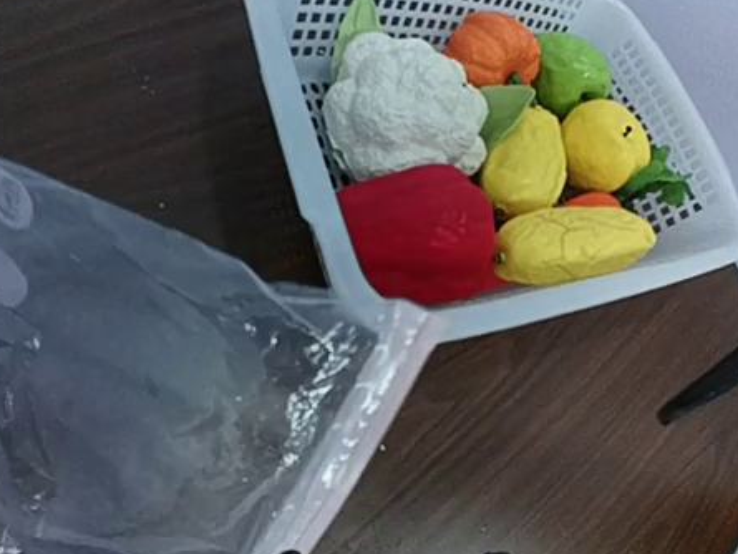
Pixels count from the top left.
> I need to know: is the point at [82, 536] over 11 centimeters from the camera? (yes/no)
yes
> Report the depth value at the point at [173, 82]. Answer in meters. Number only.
0.35
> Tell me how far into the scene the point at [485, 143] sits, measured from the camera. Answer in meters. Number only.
0.37
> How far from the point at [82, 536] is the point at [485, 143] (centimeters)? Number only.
34
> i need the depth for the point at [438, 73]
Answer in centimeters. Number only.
32
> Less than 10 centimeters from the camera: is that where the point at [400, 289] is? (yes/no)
no
